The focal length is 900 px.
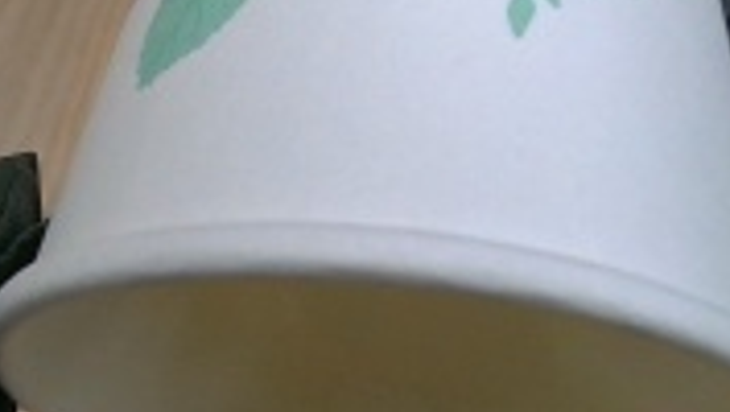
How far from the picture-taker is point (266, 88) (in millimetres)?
58

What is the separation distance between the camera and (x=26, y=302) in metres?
0.063

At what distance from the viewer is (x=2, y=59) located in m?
0.234

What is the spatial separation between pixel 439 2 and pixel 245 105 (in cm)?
1.5

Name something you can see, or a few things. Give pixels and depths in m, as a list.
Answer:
- cup (414, 121): 0.056 m

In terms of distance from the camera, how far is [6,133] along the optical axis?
0.732 feet

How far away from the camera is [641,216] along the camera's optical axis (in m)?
0.058

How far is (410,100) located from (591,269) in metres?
0.015

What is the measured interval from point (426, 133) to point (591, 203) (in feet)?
0.035

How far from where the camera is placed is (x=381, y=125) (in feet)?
0.182

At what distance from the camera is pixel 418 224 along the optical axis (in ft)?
0.172

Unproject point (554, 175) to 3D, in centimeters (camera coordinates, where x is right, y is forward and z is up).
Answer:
(1.1, 5.6, 0.2)

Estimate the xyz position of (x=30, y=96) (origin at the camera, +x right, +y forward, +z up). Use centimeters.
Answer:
(-9.0, 23.1, 2.9)

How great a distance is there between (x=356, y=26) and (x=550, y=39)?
0.013 m

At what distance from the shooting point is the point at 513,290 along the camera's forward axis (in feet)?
0.168
